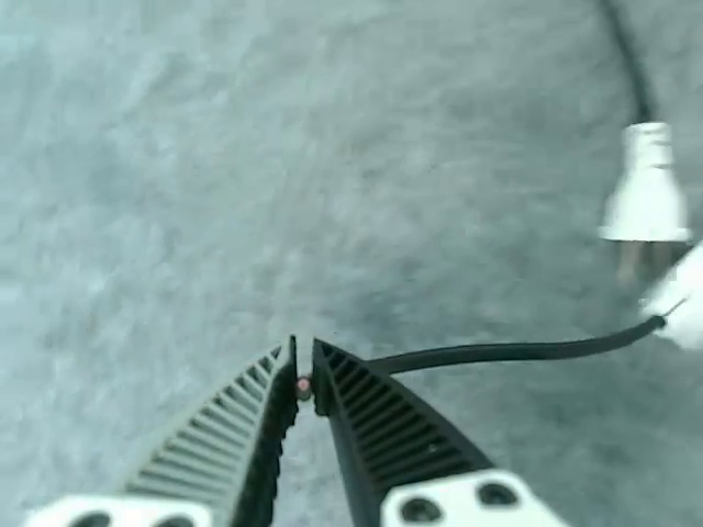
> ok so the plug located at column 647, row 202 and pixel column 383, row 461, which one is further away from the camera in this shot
The plug located at column 647, row 202
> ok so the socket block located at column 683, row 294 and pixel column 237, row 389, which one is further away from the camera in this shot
The socket block located at column 683, row 294
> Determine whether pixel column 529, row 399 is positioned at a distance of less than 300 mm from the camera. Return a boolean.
True
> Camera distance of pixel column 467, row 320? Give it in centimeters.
16.3 cm
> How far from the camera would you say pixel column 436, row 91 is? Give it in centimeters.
15.9 cm
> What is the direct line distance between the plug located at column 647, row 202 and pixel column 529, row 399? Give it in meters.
0.070 m
